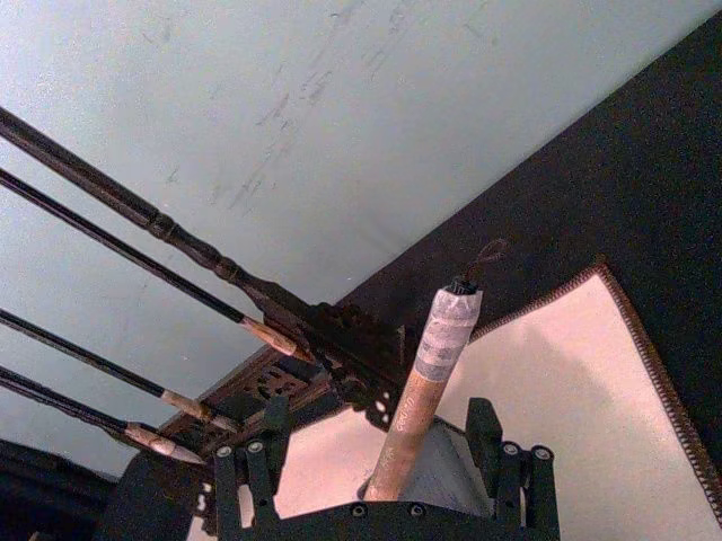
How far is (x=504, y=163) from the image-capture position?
0.38 metres

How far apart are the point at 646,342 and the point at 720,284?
40 millimetres

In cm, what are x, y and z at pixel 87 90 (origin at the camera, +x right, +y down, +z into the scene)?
(-22.7, -15.1, 36.9)

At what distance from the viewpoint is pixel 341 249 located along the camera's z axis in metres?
0.47

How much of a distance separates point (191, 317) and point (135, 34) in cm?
33.4

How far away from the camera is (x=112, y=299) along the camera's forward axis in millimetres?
551

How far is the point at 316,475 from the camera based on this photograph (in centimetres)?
35.8

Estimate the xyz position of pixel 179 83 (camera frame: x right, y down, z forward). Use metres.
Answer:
(-0.145, -0.152, 0.359)

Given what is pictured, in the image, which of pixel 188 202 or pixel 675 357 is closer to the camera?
pixel 675 357

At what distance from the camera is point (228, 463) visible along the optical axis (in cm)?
13.1

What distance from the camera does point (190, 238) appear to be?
0.24 meters

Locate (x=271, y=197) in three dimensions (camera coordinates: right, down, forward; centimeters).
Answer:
(-8.4, -7.1, 42.8)

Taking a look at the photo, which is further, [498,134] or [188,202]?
[188,202]

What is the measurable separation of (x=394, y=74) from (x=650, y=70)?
0.18m

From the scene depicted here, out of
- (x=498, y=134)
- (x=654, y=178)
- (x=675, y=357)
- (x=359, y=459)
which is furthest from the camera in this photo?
(x=498, y=134)

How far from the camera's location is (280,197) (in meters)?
0.43

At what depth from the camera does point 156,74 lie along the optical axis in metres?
0.35

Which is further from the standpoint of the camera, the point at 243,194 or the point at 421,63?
the point at 243,194

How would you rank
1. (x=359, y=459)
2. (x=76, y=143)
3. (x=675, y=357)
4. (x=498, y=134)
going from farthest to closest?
(x=76, y=143)
(x=498, y=134)
(x=359, y=459)
(x=675, y=357)

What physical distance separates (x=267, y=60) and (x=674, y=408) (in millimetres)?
338

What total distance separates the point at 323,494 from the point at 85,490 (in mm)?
829

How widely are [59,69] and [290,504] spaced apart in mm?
403

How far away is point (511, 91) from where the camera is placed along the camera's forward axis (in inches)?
13.46
